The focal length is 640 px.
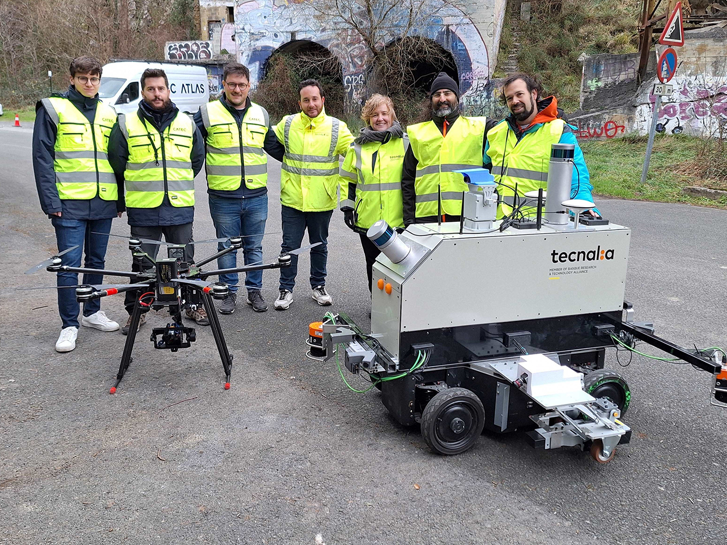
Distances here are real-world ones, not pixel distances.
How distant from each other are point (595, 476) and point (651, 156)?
12.6 m

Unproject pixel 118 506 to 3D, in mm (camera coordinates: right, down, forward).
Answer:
(-1194, 1136, 3118)

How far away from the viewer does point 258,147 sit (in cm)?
578

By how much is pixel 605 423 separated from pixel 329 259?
4.68 m

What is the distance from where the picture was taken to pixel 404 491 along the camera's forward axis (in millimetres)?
3253

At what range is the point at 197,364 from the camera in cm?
484

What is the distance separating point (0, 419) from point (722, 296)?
6143mm

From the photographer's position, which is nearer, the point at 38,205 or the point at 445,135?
the point at 445,135

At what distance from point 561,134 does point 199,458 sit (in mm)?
3048

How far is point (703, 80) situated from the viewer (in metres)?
16.2

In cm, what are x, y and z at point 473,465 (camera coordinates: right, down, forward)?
(59, 104, 348)

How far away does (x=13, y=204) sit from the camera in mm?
10575

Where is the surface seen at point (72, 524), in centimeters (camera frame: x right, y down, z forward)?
(-136, 117, 299)

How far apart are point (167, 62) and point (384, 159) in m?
19.6

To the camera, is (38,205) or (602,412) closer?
(602,412)

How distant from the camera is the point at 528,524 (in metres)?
3.00

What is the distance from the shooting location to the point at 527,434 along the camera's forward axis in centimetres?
350

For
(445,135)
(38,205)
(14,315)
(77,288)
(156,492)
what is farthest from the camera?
(38,205)

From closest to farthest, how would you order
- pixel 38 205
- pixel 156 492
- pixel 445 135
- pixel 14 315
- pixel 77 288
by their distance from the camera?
pixel 156 492, pixel 77 288, pixel 445 135, pixel 14 315, pixel 38 205

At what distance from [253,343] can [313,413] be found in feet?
4.47

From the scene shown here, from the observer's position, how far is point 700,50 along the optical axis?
16.2 meters

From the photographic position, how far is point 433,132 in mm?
4828

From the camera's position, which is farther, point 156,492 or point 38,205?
point 38,205
